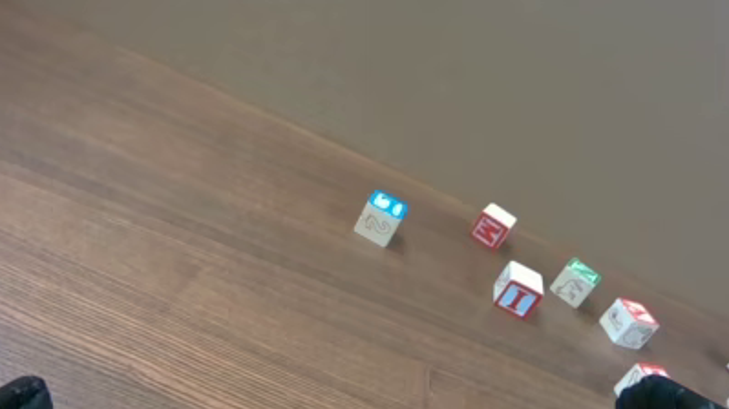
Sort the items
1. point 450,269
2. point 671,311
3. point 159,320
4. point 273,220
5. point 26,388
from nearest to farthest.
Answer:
point 26,388
point 159,320
point 273,220
point 450,269
point 671,311

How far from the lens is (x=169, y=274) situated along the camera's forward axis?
355 mm

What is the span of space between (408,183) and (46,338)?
0.401 m

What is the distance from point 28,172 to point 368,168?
1.051 feet

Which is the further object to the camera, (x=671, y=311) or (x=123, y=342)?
(x=671, y=311)

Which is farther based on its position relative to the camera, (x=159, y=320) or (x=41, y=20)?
(x=41, y=20)

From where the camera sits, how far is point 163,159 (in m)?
0.456

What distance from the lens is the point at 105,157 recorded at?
16.74 inches

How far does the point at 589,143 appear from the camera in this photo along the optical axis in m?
0.600

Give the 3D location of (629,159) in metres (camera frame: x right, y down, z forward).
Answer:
(0.267, -0.045, 0.604)

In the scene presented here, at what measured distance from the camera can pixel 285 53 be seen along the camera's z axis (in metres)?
0.589

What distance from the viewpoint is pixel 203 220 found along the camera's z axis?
16.35 inches

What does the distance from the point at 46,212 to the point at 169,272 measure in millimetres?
83

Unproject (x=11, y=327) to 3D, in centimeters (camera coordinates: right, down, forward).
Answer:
(-16.8, 5.9, 27.7)

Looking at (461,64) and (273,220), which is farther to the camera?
(461,64)

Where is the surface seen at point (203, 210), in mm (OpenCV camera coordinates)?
(-116, 4, 424)

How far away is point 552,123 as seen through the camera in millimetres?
595

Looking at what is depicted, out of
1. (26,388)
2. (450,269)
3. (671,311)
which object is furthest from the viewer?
(671,311)

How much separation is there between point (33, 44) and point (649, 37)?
1.845 ft

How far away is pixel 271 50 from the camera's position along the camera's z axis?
589mm

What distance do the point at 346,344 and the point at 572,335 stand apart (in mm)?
228

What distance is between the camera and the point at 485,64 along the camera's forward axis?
0.575 meters

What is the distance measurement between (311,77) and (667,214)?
397 millimetres
